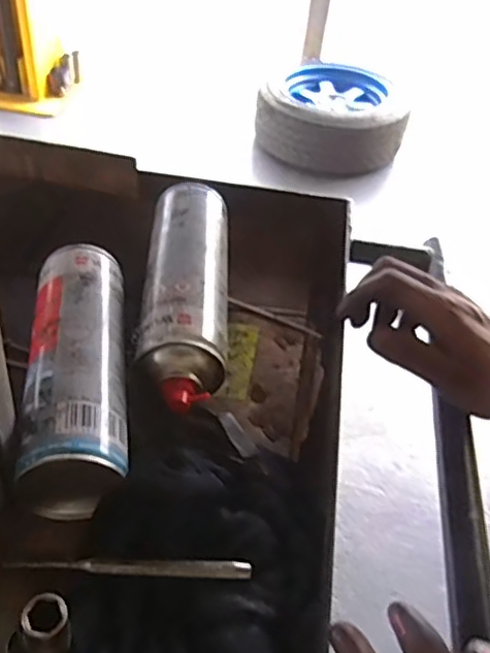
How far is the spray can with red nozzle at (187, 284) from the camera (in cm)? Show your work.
Opposite edges: (181, 182), (181, 413)
Actual size ≈ 18.2 cm
Size in pixels = 413 - 182 = 231 px
Focal length ≈ 610 px
Depth = focal length * actual size / size in pixels = 610 * 18.2 / 231 = 48.1 cm
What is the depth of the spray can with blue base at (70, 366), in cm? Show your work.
Opposite edges: (92, 244), (66, 521)
Actual size ≈ 18.9 cm
Size in pixels = sqrt((92 - 66)^2 + (521 - 244)^2) = 278 px
Depth = focal length * actual size / size in pixels = 610 * 18.9 / 278 = 41.5 cm
